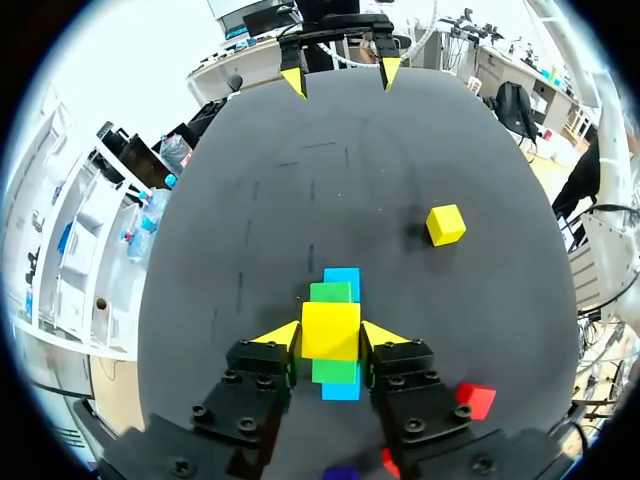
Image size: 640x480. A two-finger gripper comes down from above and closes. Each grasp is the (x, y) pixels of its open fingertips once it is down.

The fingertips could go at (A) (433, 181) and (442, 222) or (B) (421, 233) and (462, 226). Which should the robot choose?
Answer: B

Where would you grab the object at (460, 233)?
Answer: [[434, 206], [444, 256]]

